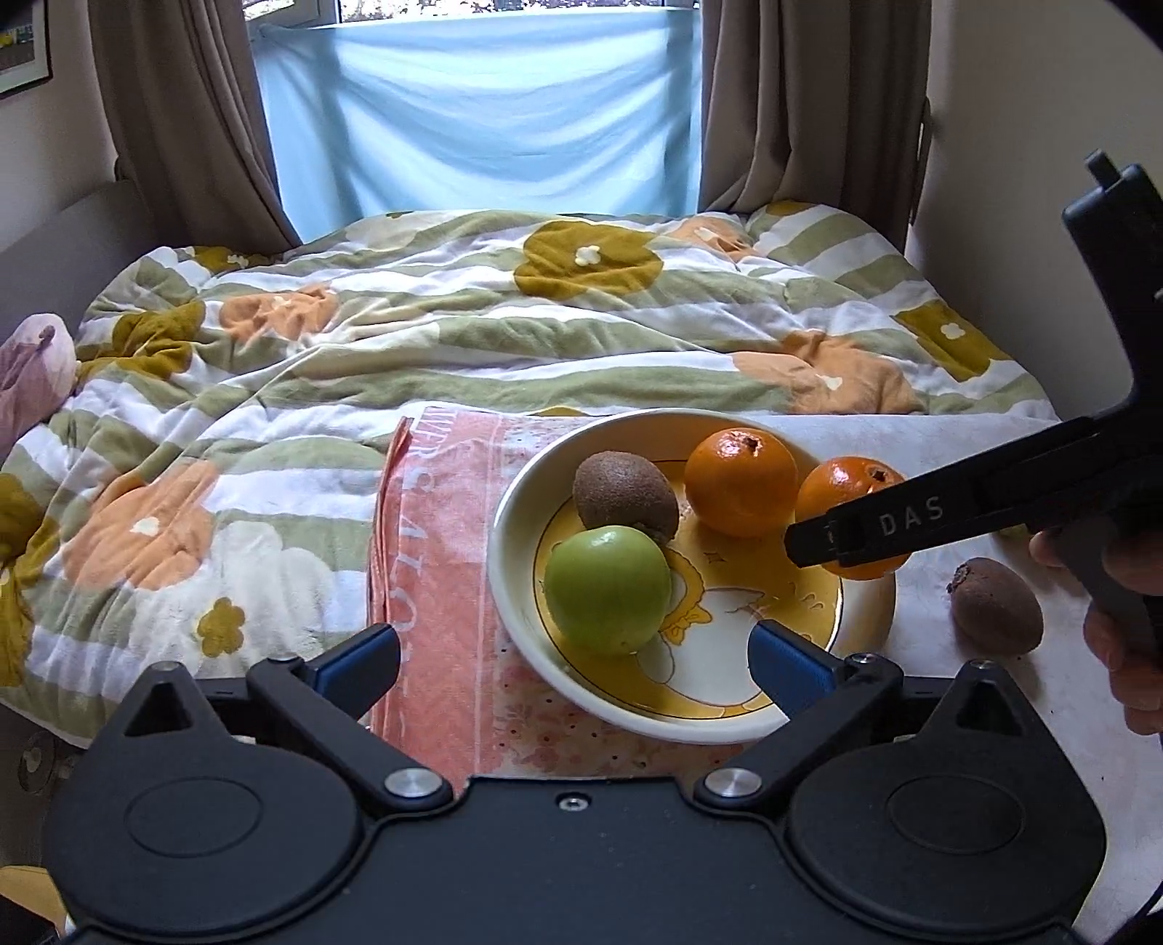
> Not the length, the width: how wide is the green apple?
About 2.1 inches, judging by the image.
